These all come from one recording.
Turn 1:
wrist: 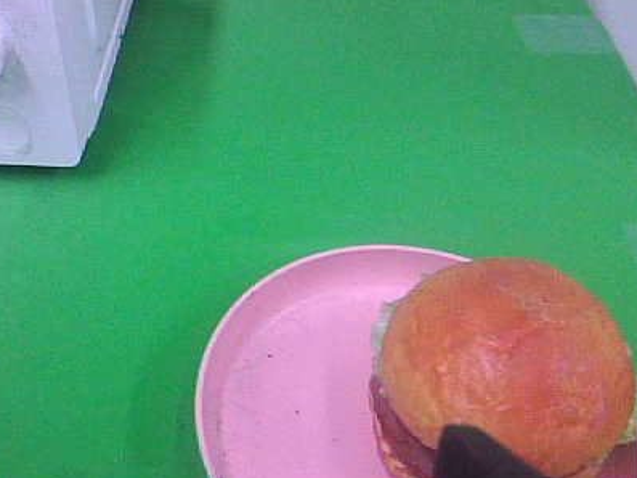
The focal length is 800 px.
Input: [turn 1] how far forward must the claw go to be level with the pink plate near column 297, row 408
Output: 248 mm.
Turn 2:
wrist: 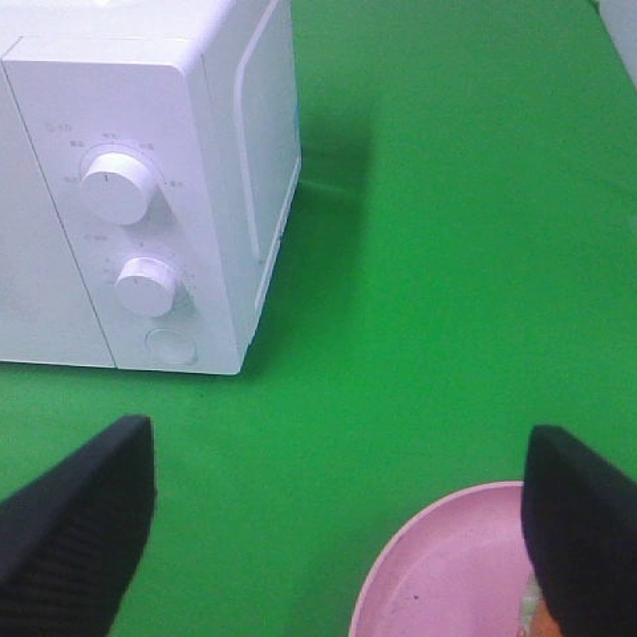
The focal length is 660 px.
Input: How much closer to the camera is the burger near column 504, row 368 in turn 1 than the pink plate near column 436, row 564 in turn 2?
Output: 88 mm.
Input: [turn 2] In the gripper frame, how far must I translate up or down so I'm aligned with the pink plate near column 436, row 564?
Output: Down 205 mm.
